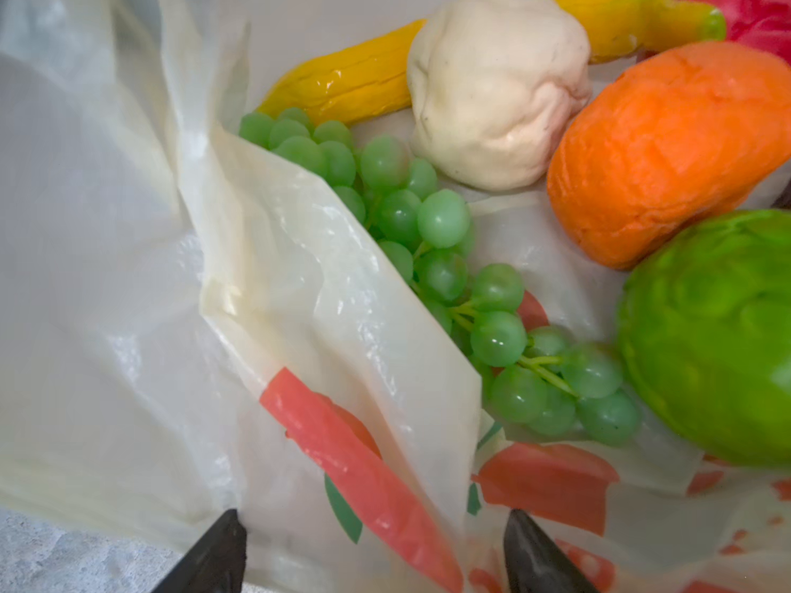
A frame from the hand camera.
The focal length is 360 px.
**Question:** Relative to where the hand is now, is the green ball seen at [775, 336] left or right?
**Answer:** Right

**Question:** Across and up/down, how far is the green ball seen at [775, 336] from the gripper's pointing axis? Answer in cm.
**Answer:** Right 10.1 centimetres / up 4.4 centimetres

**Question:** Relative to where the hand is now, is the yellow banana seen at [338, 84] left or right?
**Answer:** Left

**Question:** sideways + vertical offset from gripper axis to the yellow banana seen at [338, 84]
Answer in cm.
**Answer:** Left 1.9 centimetres / up 10.4 centimetres

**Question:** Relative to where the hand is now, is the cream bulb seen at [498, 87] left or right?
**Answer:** Right

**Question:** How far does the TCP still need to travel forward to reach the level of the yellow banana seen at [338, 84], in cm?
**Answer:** 13.3 centimetres

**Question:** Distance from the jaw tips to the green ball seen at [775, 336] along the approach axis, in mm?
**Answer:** 18 millimetres

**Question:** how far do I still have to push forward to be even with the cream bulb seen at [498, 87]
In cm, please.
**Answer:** 8.1 centimetres

